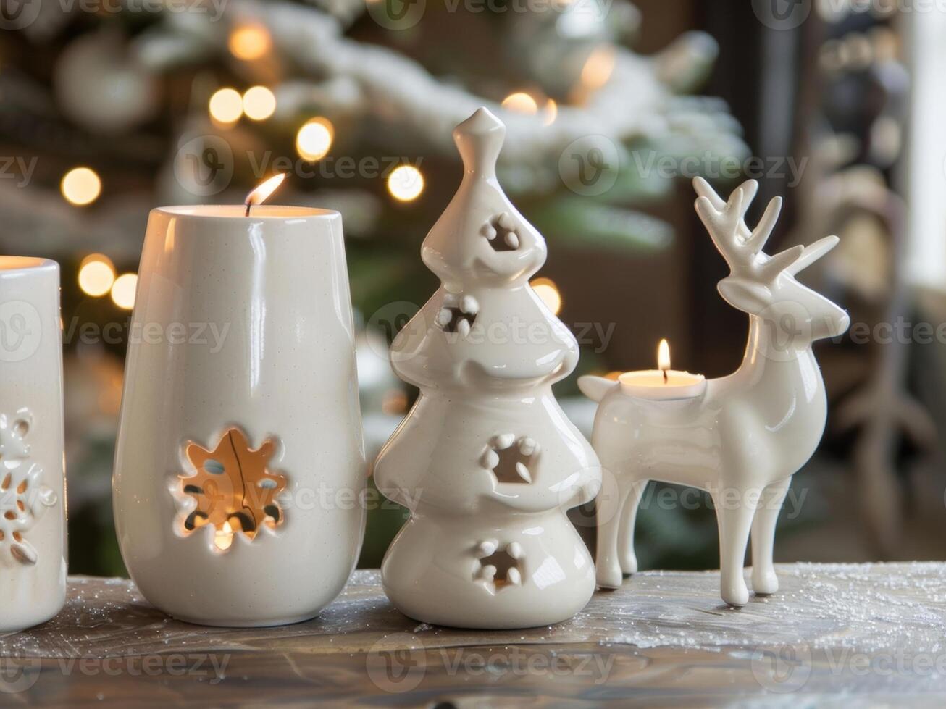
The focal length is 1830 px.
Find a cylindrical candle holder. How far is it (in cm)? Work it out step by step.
Pixel: (242, 419)
Opposite edges: (238, 624), (242, 210)
Apparent span = sqrt((242 - 238)^2 + (624 - 210)^2) = 414 px
Actual span ≈ 15.0 cm
Depth = focal length * actual span / apparent span = 1830 * 15.0 / 414 = 66.3 cm
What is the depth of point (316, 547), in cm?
66.3
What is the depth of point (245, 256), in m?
0.65
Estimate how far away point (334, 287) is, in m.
0.67
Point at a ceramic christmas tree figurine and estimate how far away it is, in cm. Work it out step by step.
Pixel: (488, 424)
Opposite edges: (480, 108), (492, 626)
Apparent span = sqrt((492 - 480)^2 + (626 - 108)^2) = 518 px
Actual span ≈ 18.6 cm
Depth = focal length * actual span / apparent span = 1830 * 18.6 / 518 = 65.7 cm
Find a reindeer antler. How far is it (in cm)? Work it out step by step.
Pixel: (740, 234)
Opposite edges: (697, 177), (779, 274)
Apparent span = sqrt((779 - 697)^2 + (274 - 177)^2) = 127 px
Actual span ≈ 4.7 cm
Depth = focal length * actual span / apparent span = 1830 * 4.7 / 127 = 67.7 cm
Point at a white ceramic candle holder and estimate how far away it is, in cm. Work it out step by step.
Pixel: (723, 410)
Opposite edges: (617, 585), (776, 201)
Apparent span = sqrt((776 - 617)^2 + (585 - 201)^2) = 416 px
Actual span ≈ 15.5 cm
Depth = focal length * actual span / apparent span = 1830 * 15.5 / 416 = 68.2 cm
